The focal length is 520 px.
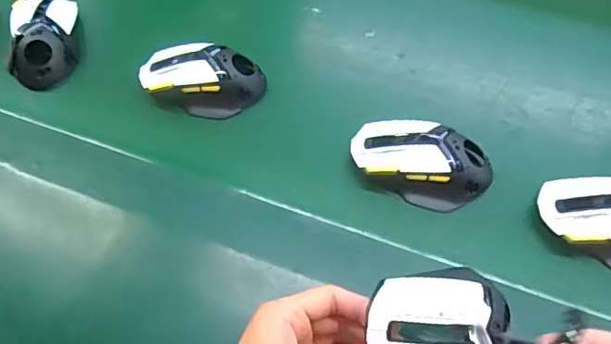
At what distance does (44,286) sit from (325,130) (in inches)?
11.14

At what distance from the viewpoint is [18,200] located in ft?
1.39

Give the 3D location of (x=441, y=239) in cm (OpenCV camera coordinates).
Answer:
(11.2, 5.7, 45.0)

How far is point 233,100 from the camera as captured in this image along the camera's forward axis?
48.4cm

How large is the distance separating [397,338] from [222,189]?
0.19 meters

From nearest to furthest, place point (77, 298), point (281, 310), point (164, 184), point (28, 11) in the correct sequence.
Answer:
1. point (281, 310)
2. point (77, 298)
3. point (164, 184)
4. point (28, 11)

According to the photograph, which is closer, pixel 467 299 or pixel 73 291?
pixel 467 299

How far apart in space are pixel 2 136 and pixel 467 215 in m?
0.42

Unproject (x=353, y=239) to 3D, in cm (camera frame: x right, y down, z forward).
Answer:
(3.9, 5.7, 44.9)

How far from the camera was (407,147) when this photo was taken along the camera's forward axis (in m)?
0.44

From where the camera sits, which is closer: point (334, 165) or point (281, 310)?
point (281, 310)

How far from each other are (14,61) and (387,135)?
0.37 meters

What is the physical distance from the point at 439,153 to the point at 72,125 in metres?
0.33

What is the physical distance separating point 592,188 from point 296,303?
27.6cm

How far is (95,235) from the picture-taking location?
0.41 meters

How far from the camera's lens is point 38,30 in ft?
1.54

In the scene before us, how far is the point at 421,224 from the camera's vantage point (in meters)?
0.45

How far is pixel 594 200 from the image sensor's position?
43.9 centimetres

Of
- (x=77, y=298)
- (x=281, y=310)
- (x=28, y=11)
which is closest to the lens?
(x=281, y=310)

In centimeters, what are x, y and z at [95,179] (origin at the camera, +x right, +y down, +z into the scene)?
(-18.4, 0.7, 43.3)

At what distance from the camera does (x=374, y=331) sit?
1.047ft

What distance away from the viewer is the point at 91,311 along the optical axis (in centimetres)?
38.6

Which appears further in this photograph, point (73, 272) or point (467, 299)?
point (73, 272)
